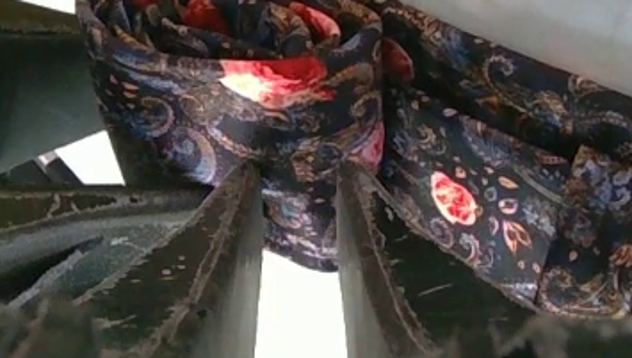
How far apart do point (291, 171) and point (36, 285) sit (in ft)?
0.189

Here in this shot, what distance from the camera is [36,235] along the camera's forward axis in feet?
0.469

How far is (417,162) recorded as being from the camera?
6.11 inches

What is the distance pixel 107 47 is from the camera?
0.143 m

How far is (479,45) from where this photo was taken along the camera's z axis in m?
0.133

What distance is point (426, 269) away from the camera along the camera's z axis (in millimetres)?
91

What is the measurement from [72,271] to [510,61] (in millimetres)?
95

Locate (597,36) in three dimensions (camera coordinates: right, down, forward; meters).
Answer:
(0.044, -0.023, 0.120)

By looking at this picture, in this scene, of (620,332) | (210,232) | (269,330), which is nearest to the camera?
(620,332)

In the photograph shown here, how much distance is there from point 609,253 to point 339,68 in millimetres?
55

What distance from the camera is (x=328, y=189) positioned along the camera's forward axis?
5.96 inches

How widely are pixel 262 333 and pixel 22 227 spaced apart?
0.514ft

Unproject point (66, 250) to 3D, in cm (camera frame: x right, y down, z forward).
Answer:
(-4.9, 1.4, 15.1)

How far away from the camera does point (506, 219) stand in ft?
0.471

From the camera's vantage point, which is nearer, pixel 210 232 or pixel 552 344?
pixel 552 344

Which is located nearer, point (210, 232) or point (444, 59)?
point (210, 232)

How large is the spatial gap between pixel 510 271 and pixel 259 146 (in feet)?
0.175

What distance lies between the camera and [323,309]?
0.242m

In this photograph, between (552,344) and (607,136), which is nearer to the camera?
(552,344)

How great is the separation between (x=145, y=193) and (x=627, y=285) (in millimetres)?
90

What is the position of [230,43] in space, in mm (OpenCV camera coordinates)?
(-17, -26, 148)

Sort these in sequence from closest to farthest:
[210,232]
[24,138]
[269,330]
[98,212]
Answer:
[210,232], [98,212], [24,138], [269,330]

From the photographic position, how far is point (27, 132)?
19.8 cm
